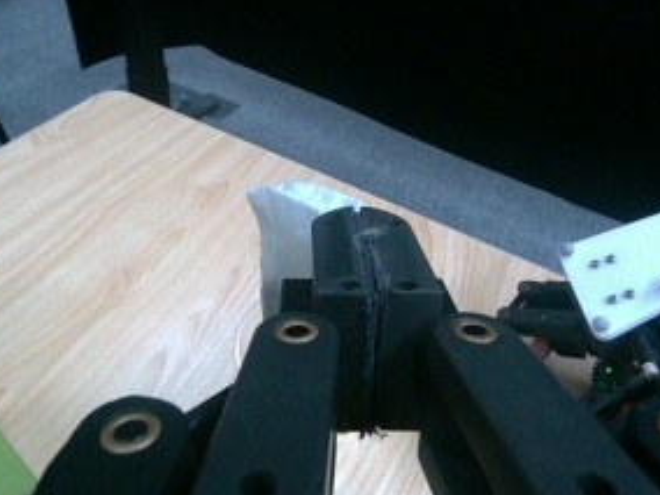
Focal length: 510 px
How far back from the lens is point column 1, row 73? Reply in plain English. Measured from the camera, point column 1, row 73 is 161.6 centimetres away.
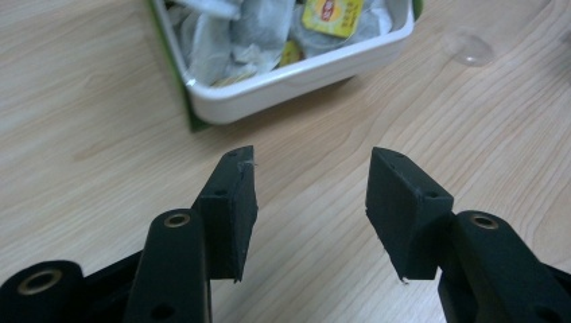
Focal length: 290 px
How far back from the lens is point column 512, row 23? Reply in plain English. Measured from the camera, point column 512, row 23 is 28.7 centimetres away.
